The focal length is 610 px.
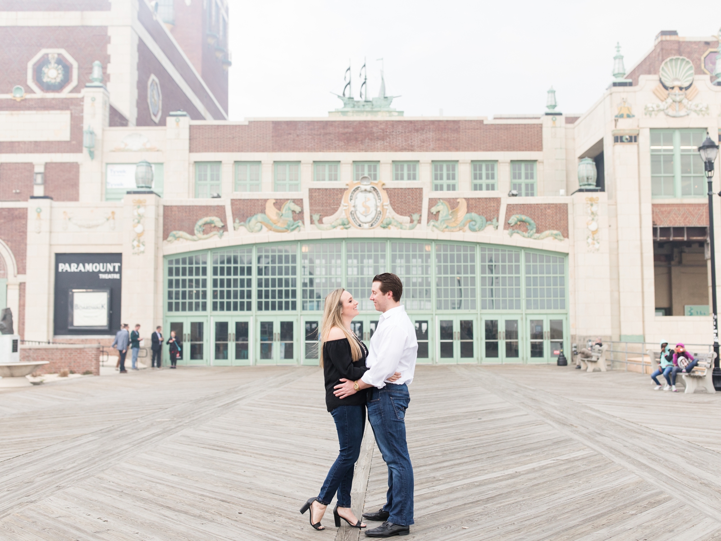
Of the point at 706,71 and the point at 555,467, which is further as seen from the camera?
the point at 706,71

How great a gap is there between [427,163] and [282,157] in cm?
660

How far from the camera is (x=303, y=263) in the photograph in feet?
81.2

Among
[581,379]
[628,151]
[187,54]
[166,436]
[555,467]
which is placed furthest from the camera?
[187,54]

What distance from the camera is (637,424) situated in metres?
9.49

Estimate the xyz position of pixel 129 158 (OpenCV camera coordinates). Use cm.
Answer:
(-1057, -514, 2826)

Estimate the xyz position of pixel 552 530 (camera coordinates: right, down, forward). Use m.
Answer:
(1.52, 2.05, 4.82)

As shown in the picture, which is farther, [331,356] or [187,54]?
[187,54]

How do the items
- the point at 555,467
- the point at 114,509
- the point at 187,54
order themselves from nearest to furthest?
the point at 114,509
the point at 555,467
the point at 187,54

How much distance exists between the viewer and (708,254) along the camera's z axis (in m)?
23.6

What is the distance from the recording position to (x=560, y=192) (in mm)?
26376

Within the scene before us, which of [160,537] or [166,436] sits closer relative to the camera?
[160,537]

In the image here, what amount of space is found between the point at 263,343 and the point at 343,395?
20573 mm

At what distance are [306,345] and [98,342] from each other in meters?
8.06

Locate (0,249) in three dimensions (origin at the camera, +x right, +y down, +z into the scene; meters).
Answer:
(-14.75, -0.88, 25.44)

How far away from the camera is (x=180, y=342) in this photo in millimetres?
24729

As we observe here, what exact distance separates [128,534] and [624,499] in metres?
4.31

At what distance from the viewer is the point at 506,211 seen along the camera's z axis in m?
24.3

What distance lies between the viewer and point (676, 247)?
3023cm

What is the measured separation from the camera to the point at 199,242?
2463cm

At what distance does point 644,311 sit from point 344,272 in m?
11.9

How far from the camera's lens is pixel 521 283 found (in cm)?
2447

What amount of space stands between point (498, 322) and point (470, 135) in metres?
8.93
